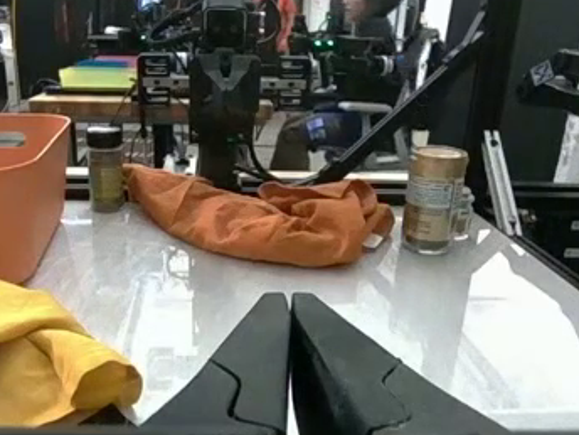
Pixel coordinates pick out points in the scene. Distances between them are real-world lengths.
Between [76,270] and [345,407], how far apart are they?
0.52 metres

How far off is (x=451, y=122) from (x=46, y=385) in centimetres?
66.1

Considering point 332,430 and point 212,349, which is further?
point 212,349

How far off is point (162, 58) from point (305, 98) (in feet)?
0.53

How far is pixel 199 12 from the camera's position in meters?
0.60

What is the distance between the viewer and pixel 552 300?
540 mm

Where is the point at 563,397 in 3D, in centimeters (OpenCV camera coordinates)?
(19.3, 12.7, 40.0)

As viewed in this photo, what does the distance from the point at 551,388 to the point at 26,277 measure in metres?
0.45

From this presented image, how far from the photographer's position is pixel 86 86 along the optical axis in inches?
72.59

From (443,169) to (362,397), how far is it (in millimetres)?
564

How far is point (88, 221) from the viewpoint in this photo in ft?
2.17

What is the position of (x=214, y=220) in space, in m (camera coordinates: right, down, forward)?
(-0.086, 0.003, 0.614)

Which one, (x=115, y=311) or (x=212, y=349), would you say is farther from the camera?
(x=115, y=311)

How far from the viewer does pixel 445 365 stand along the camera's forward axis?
1.400 feet

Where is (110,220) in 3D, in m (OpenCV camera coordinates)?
(-0.227, 0.003, 0.672)

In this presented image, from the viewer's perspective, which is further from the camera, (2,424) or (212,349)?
(212,349)

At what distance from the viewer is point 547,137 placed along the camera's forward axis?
217.9 centimetres

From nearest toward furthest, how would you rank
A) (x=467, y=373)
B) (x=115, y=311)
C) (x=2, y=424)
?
(x=2, y=424)
(x=467, y=373)
(x=115, y=311)

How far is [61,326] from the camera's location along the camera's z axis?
36.1 cm

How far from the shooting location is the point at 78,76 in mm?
1977

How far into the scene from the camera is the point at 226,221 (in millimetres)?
617

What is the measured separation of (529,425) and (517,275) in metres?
0.25

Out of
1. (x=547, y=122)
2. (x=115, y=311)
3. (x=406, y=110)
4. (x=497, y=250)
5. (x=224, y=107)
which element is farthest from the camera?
(x=547, y=122)
